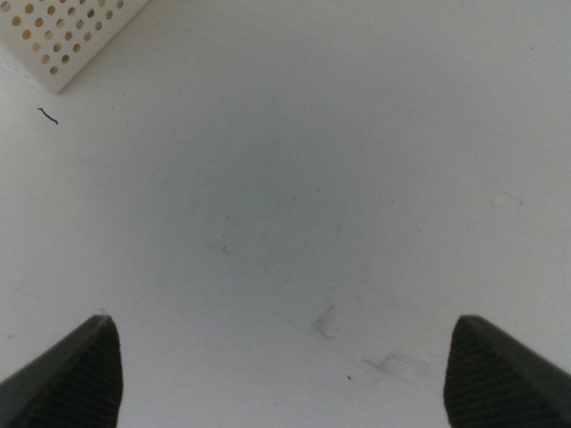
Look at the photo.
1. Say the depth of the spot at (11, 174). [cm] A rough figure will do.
Approximately 47 cm.
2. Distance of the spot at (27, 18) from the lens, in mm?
Approximately 430 mm.
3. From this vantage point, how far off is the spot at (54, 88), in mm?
Approximately 492 mm.
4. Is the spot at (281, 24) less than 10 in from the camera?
No.
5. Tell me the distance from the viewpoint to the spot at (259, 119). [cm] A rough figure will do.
Approximately 46 cm.
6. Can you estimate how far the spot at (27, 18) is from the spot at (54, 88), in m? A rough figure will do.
Approximately 0.08 m.
